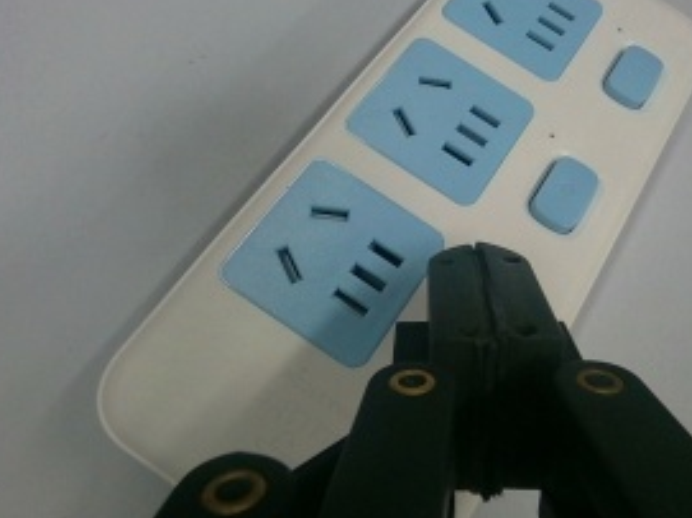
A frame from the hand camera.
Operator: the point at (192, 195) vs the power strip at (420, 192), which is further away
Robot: the point at (192, 195)
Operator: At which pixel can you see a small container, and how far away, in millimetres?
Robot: I'd need a view that shows the small container, and this one doesn't.
